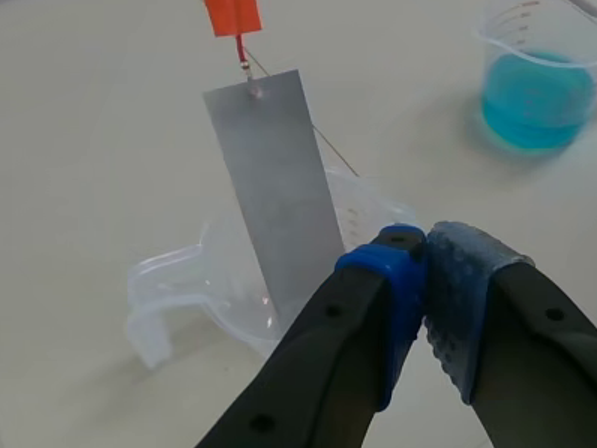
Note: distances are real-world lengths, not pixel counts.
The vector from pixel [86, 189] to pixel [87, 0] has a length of 8 inches.
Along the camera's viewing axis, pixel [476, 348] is 4 inches out.
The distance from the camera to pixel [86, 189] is 16 inches.
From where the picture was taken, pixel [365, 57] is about 18 inches away.
